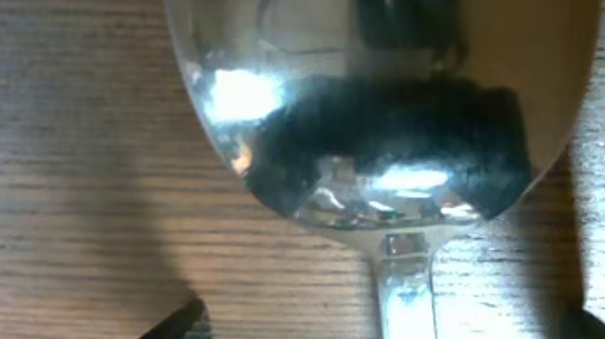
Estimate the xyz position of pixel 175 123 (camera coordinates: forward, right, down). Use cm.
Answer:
(7.8, -1.7, -0.6)

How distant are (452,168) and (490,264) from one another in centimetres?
3.0

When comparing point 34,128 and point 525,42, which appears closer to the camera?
point 525,42

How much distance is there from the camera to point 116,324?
102 millimetres

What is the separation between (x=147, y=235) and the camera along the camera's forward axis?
0.295 feet

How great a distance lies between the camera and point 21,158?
0.277ft

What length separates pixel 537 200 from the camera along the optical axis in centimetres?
7.8

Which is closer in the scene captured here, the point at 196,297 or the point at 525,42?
the point at 525,42

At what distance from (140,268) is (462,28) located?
0.207 ft

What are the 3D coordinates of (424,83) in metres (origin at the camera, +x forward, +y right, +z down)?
(0.059, 0.013, -0.009)

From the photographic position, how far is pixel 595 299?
0.289 ft

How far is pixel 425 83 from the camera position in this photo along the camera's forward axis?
5.9 centimetres

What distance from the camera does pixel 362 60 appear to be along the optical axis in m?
0.059

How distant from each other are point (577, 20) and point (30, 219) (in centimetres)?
8.1

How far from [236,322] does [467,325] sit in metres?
0.039

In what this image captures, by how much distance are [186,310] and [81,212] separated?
0.073 feet

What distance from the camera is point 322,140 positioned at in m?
0.063

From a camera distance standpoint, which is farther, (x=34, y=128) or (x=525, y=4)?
(x=34, y=128)

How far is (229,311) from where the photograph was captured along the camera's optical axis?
98 millimetres

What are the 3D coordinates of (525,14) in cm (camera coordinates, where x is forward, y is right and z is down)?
(5.7, 2.4, -1.6)

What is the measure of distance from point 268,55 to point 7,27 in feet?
0.115
